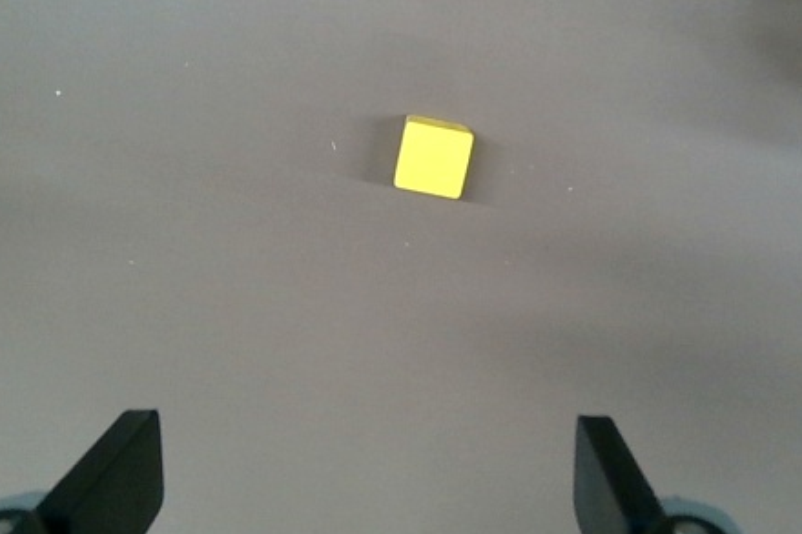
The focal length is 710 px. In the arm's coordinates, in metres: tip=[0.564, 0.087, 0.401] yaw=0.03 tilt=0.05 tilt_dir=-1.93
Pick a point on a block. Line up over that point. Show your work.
Block: at (434, 155)
Going straight down, the gripper lands at: (410, 181)
Gap right in the picture ≈ 0.018 m
Gap up in the picture ≈ 0.018 m
Picture right, in the arm's axes = (cos(yaw), sin(yaw)) = (cos(0.03), sin(0.03)) = (1.000, 0.030)
Picture up, in the arm's axes = (-sin(yaw), cos(yaw)) = (-0.030, 1.000)
Move = gap right × picture right + gap up × picture up = 0.018 × (1.000, 0.030) + 0.018 × (-0.030, 1.000) = (0.017, 0.019) m
Target = tip + move = (0.564, 0.087) + (0.017, 0.019) = (0.581, 0.106) m
Length of the move = √(0.017² + 0.019²) = 0.025 m
Lined up to begin with (within 0.02 m)? 0.025 ≥ 0.02, so no
